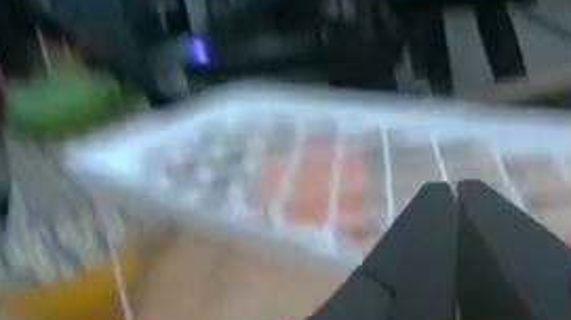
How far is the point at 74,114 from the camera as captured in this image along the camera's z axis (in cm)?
63.1

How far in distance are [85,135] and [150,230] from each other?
0.352ft

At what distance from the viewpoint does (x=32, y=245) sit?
61.7cm

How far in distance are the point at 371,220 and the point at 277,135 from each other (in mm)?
139

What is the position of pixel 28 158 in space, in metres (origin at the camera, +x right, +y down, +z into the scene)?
(-0.220, -0.003, 0.638)

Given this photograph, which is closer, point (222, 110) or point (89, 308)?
point (222, 110)

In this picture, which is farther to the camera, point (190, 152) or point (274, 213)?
point (190, 152)

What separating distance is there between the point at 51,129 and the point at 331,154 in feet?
1.161

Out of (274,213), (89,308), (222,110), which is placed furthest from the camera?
(89,308)

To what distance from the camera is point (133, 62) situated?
0.756 m

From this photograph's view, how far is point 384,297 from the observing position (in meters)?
0.068

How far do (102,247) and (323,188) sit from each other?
1.169 feet

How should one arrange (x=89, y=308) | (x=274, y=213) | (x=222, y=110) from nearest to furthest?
(x=274, y=213), (x=222, y=110), (x=89, y=308)

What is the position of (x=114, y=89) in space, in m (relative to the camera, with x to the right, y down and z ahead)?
(-0.158, -0.069, 0.675)

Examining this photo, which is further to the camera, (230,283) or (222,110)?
(230,283)

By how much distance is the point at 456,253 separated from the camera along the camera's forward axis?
0.260 feet

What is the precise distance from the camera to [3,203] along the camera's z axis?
0.867 metres

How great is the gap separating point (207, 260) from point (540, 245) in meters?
0.557

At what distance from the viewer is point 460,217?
8.9 cm

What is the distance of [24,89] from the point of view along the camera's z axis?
0.660m

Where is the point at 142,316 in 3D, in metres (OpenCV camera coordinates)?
(-0.104, 0.117, 0.553)

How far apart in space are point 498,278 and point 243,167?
0.949 ft

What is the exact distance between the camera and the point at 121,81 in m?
0.756
